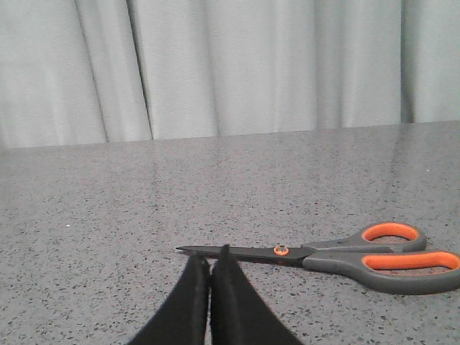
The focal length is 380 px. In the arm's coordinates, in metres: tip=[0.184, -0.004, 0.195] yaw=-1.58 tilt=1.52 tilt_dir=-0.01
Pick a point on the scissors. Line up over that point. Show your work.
Scissors: at (335, 258)
Where the gripper would land: below the picture
Offset right in the picture ≈ 0.084 m
Offset up in the picture ≈ 0.129 m
Picture right, in the arm's axes = (cos(yaw), sin(yaw)) = (cos(-1.58), sin(-1.58)) = (-0.009, -1.000)
Picture up, in the arm's axes = (-sin(yaw), cos(yaw)) = (1.000, -0.009)
Move = offset right × picture right + offset up × picture up = 0.084 × (-0.009, -1.000) + 0.129 × (1.000, -0.009) = (0.128, -0.085) m
New position = tip + move = (0.184, -0.004) + (0.128, -0.085) = (0.312, -0.089) m
Distance to move = √(0.128² + (-0.085)²) = 0.154 m
Lined up already (within 0.02 m)? 0.154 ≥ 0.02, so no
